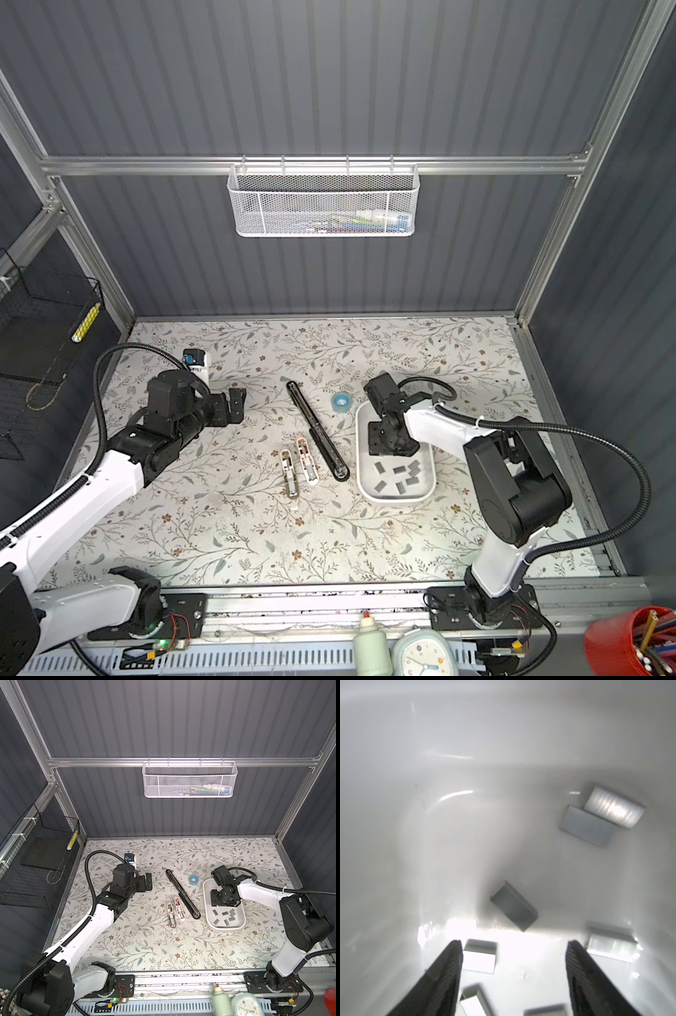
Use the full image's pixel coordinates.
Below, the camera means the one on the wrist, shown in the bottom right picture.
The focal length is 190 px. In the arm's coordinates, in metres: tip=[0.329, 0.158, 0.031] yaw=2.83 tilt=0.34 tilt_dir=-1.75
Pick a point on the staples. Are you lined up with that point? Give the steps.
Staples: pixel (515, 906)
Spot straight below the gripper: (514, 928)
Offset right in the picture ≈ 0.001 m
Offset up in the picture ≈ 0.014 m
Picture right, in the arm's axes = (cos(yaw), sin(yaw)) = (cos(2.83), sin(2.83)) = (-0.952, 0.307)
Picture up, in the arm's axes = (-sin(yaw), cos(yaw)) = (-0.307, -0.952)
Move = offset right * picture right + offset up * picture up = 0.001 * (-0.952, 0.307) + 0.014 * (-0.307, -0.952) = (-0.005, -0.013) m
New position = tip + move = (0.329, 0.158) + (-0.005, -0.013) = (0.324, 0.145) m
Length of the move = sqrt((-0.005)^2 + (-0.013)^2) = 0.014 m
Lined up (within 0.02 m)? 0.014 < 0.02, so yes
